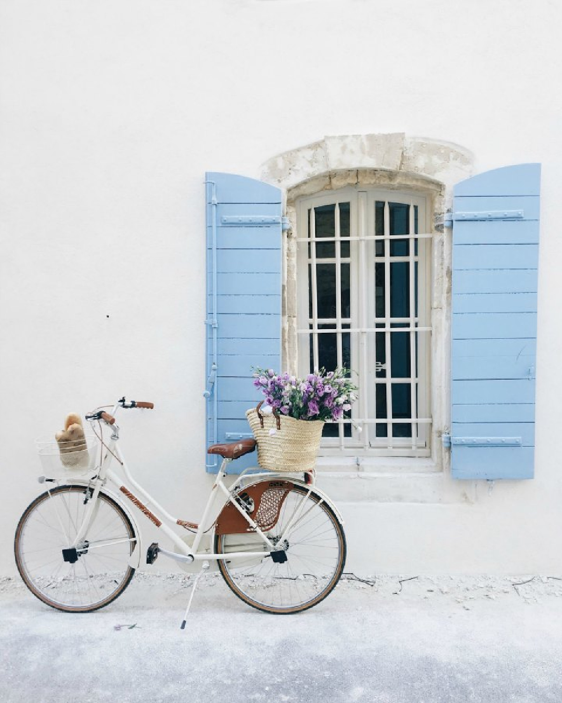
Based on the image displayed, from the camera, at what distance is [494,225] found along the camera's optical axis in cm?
347

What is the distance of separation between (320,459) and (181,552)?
3.26 feet

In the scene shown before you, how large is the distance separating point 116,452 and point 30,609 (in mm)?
1000

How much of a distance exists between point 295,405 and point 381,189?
61.4 inches

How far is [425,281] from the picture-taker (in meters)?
3.80

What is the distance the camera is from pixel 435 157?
353cm

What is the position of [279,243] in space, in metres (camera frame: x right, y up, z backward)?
(-0.01, 0.61, -3.55)

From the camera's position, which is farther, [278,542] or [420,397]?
[420,397]

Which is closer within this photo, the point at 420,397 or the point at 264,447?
the point at 264,447

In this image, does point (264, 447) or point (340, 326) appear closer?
point (264, 447)

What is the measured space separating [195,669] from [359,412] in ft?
5.67

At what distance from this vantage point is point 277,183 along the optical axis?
359 cm

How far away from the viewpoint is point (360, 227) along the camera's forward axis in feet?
12.4

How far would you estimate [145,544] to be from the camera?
12.3 ft

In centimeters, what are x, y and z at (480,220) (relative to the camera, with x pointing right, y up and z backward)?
(111, 73, -347)

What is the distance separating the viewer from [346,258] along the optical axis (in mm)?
3842

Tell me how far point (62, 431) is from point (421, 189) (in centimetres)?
241

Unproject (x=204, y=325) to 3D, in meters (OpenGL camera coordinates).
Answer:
(-0.44, 0.15, -3.64)

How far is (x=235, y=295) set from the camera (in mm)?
3564

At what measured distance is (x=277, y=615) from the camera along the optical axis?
3.22 m

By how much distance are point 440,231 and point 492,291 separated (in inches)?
18.6
